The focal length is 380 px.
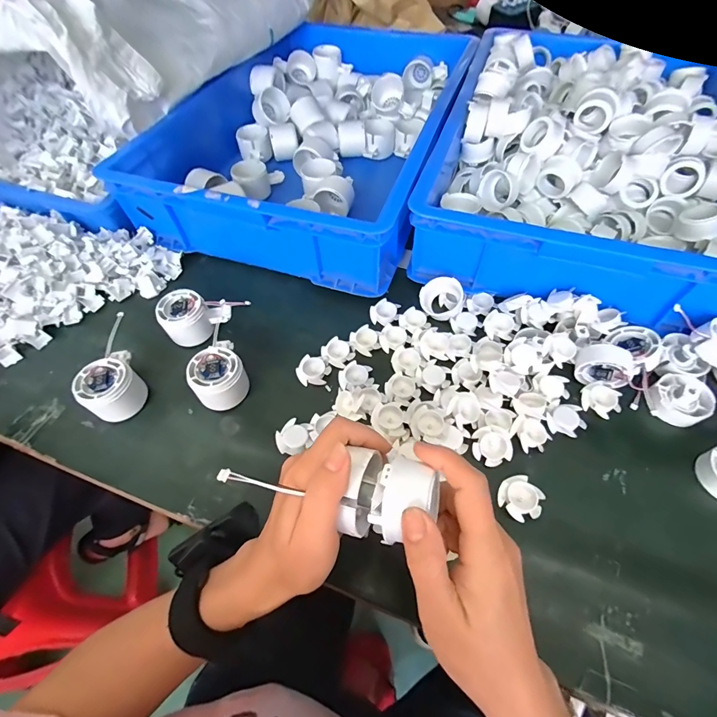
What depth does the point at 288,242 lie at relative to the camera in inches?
19.66

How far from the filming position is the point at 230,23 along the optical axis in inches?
25.24

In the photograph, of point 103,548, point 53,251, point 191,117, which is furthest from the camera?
point 103,548

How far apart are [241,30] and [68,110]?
0.321 m

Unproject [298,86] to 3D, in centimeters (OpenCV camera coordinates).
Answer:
(-12.0, -55.0, 75.8)

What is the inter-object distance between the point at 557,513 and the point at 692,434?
0.188m

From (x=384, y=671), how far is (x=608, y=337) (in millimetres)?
794

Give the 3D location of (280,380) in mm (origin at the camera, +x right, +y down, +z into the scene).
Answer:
(-95, 26, 455)

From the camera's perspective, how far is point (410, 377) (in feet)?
1.458

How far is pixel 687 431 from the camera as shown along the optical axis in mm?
409

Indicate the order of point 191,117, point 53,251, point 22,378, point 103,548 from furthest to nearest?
1. point 103,548
2. point 191,117
3. point 53,251
4. point 22,378

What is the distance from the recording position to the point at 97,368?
0.412m

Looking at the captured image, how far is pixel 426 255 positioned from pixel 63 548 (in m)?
0.861

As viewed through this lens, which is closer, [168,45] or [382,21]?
[168,45]

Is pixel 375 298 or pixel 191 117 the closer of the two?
pixel 375 298

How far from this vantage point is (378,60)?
791 mm

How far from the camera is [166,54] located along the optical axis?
1.832 feet

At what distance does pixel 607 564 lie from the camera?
33.8 centimetres

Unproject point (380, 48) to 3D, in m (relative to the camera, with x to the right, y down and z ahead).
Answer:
(0.045, -0.642, 0.777)

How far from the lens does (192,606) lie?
0.248 m

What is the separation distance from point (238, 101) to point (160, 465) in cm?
66.3

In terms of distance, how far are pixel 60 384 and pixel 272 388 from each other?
0.856ft

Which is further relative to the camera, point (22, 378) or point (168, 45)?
point (168, 45)
